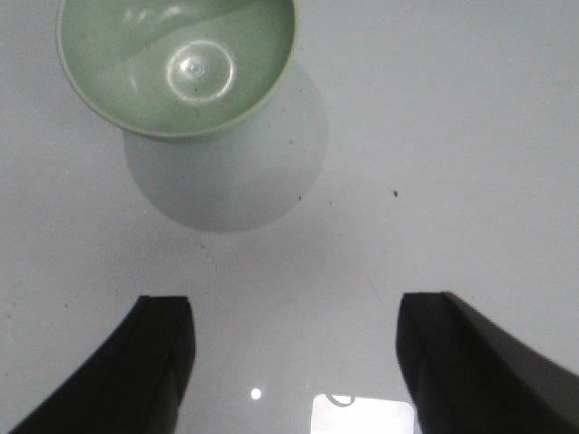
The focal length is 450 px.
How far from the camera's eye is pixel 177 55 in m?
0.327

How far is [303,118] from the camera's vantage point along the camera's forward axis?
32.1 cm

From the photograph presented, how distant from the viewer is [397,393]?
28.9cm

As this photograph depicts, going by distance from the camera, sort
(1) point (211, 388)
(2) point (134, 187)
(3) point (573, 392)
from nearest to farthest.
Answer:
(3) point (573, 392)
(1) point (211, 388)
(2) point (134, 187)

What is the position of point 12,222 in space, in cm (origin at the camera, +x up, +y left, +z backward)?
(-0.4, 18.3, -29.8)

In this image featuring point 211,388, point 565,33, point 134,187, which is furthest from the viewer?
point 565,33

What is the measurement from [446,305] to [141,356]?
0.067 meters

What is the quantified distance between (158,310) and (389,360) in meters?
0.223

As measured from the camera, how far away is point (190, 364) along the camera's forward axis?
10.9 cm

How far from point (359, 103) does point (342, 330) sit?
6.26 inches

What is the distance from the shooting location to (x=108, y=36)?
0.292m

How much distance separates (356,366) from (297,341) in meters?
0.040

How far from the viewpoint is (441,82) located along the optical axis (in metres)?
0.324

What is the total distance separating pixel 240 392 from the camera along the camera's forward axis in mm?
285

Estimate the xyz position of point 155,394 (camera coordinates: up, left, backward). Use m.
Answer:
(-0.032, 0.024, -0.083)

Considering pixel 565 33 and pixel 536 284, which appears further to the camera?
pixel 565 33

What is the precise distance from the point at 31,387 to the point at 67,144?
0.158m

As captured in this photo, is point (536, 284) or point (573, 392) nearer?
point (573, 392)

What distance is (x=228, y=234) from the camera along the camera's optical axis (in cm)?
30.3

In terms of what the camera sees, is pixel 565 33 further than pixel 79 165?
Yes

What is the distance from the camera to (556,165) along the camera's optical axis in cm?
31.4

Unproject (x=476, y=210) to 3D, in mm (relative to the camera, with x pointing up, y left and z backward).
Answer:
(5, -127, -308)

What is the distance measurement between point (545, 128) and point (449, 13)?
11.0cm
